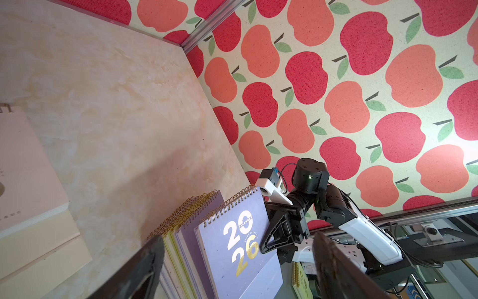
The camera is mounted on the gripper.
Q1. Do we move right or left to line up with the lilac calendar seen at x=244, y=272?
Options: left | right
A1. right

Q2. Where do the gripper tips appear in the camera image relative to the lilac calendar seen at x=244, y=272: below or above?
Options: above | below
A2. above

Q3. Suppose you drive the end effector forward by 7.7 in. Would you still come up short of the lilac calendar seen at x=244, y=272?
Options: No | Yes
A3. No

